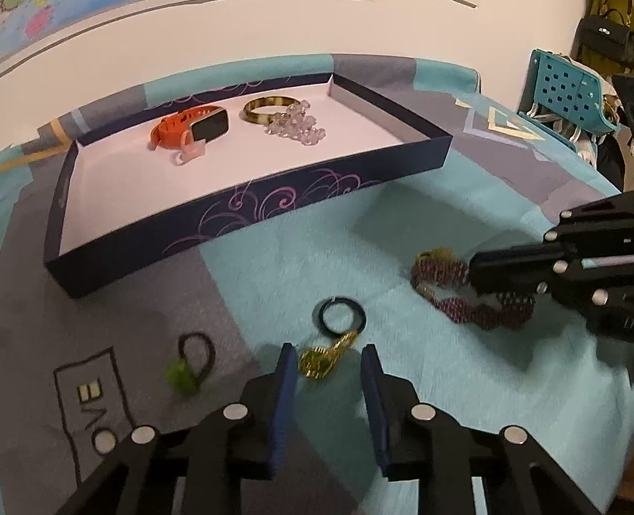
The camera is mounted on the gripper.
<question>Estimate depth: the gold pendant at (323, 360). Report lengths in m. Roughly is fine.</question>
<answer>Approx. 0.12 metres</answer>
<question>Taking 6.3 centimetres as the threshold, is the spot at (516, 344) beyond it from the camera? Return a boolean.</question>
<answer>True</answer>
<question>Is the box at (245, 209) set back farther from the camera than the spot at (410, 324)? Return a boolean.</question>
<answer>True</answer>
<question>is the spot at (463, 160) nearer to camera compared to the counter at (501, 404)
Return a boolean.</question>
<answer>False</answer>
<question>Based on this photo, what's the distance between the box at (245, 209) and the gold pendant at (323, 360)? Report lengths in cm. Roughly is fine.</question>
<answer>Approx. 9 centimetres</answer>
